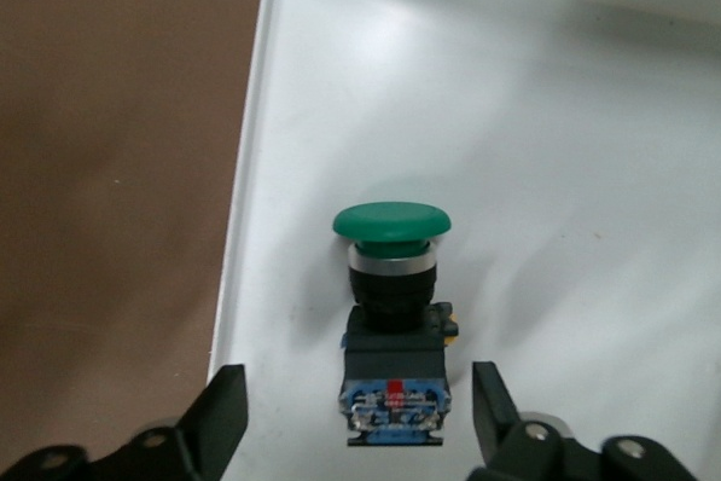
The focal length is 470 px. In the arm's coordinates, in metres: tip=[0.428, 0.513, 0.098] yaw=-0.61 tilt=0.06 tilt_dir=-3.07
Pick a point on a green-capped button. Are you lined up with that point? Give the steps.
Green-capped button: pixel (390, 314)
Where the gripper would land: (360, 368)
Gap right in the picture ≈ 0.011 m
Gap up in the picture ≈ 0.016 m
Picture right, in the arm's axes = (cos(yaw), sin(yaw)) = (cos(-0.61), sin(-0.61)) = (0.820, -0.573)
Picture up, in the arm's axes = (-sin(yaw), cos(yaw)) = (0.573, 0.820)
Move = gap right · picture right + gap up · picture up = 0.011 · (0.820, -0.573) + 0.016 · (0.573, 0.820) = (0.018, 0.007) m
Goal = tip + move = (0.428, 0.513) + (0.018, 0.007) = (0.446, 0.520) m
Length of the move = √(0.018² + 0.007²) = 0.019 m
Lined up (within 0.02 m)? 0.019 < 0.02, so yes
